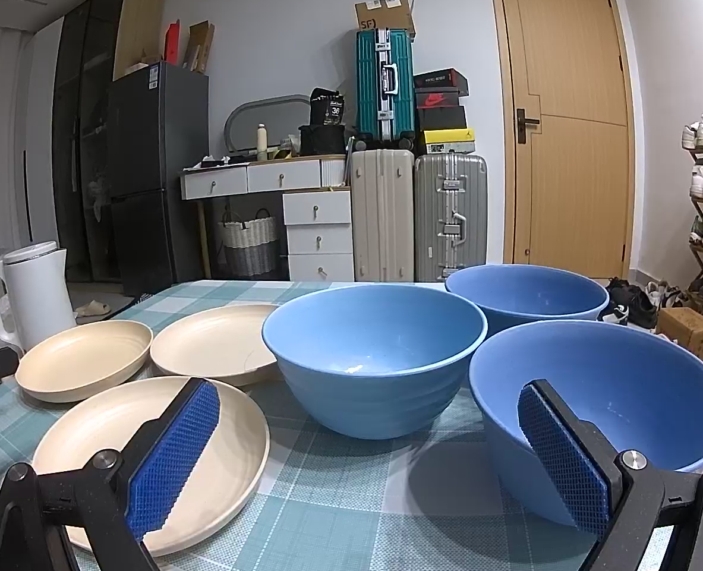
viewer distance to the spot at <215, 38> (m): 2.2
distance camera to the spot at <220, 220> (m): 2.3
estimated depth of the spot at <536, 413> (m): 0.1
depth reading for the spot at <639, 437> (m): 0.2
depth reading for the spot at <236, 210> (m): 2.3
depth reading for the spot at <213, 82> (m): 2.4
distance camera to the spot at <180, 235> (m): 2.2
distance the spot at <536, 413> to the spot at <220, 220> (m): 2.5
